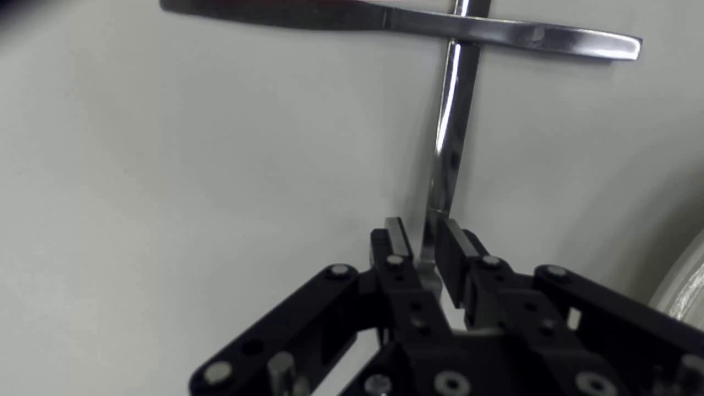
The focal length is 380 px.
Could you estimate how far the table knife at (x=511, y=33) is from the camera? Round it.
about 16 centimeters
how far away is the spot at (x=56, y=143) from the camera in this shot
Round it.
about 16 centimeters
Who's closer to the camera, the spot at (x=263, y=39) or the spot at (x=700, y=218)?
the spot at (x=263, y=39)
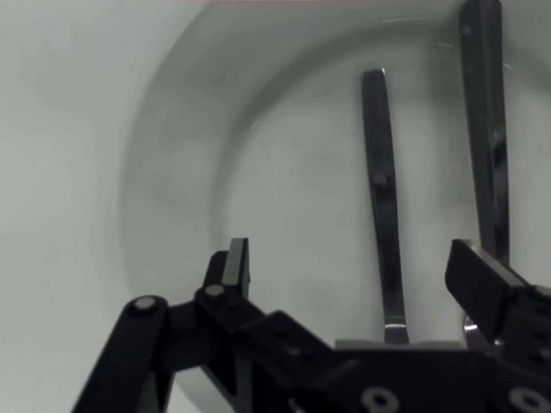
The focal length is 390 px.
Could you estimate how far the spot at (x=376, y=143) is from the camera? Round it.
about 18 centimeters
how far away is the dark metal knife at (x=382, y=172) from the camera in this shot
Round it.
about 18 centimeters
Who's closer to the camera, the spot at (x=26, y=112) or the fork at (x=484, y=115)?
the fork at (x=484, y=115)
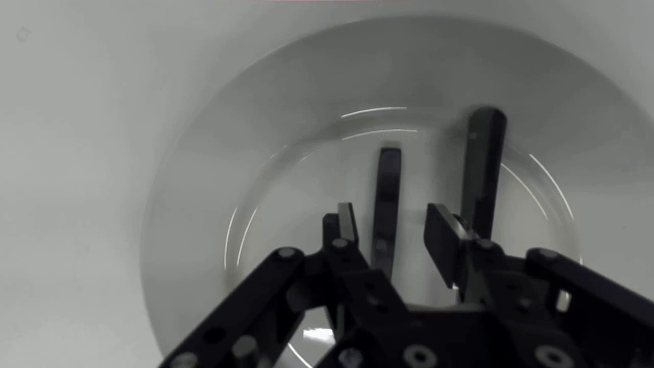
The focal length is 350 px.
Could you estimate how far the thicker rounded handle at (x=485, y=158) is from the camera? Round it.
about 15 centimeters
how far away is the plate at (x=194, y=178) from the camera in this shot
Round it.
about 17 centimeters
Who's closer to the camera, the spot at (x=648, y=148) or the spot at (x=59, y=160)?
the spot at (x=648, y=148)
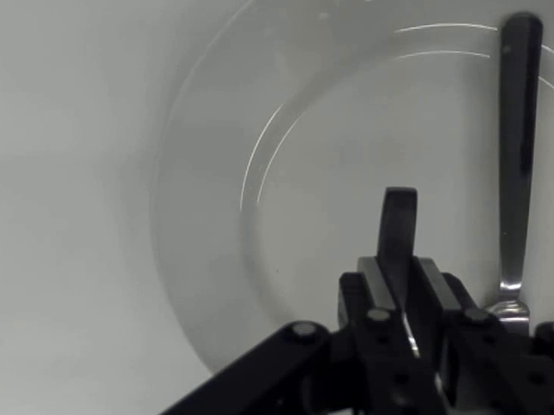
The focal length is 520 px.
Could you estimate how far the spot at (x=510, y=157) is from the camera? Round it.
about 22 centimeters
how far away is the pale plate at (x=341, y=163) from the camera in this shot
Round it.
about 24 centimeters
Who's closer to the camera, the dark-handled utensil at (x=517, y=156) or the dark handle at (x=399, y=218)?
the dark handle
